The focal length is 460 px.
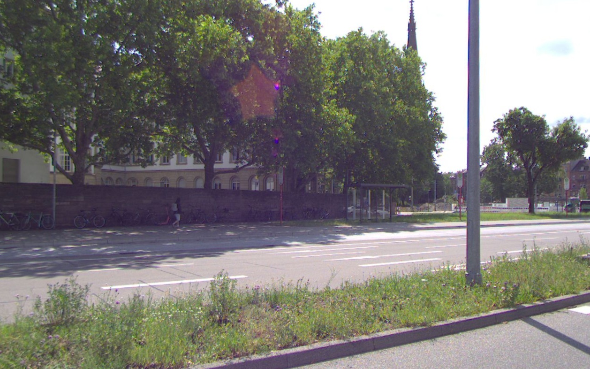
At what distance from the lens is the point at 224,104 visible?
24.1 meters

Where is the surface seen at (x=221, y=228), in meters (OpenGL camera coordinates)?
(-3.69, -2.12, -22.70)

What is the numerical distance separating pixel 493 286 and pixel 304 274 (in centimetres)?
378

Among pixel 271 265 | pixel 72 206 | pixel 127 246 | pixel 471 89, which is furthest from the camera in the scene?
pixel 72 206

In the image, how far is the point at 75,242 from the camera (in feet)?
58.2

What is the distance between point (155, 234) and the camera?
1966cm

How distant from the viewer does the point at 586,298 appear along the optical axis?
7003 millimetres

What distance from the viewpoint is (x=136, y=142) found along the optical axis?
89.5ft

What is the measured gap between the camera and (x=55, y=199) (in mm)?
22991

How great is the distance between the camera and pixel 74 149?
24464mm

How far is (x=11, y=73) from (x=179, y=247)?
1155cm

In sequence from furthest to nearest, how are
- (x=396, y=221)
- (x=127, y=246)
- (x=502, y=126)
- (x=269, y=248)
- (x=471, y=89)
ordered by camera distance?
(x=502, y=126), (x=396, y=221), (x=127, y=246), (x=269, y=248), (x=471, y=89)

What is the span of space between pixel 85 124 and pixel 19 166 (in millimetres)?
11000

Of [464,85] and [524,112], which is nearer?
[464,85]

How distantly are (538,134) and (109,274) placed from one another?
48.9 m

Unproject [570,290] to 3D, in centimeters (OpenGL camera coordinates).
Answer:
(402, -150, -690)

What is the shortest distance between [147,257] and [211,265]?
2.89 metres

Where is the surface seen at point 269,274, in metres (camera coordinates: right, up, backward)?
(-0.52, -1.76, -9.32)

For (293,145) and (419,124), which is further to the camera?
(419,124)

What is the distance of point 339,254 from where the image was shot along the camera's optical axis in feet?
43.9

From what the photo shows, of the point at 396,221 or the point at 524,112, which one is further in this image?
the point at 524,112

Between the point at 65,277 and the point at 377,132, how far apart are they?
109 feet

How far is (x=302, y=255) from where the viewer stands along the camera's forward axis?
13143 millimetres
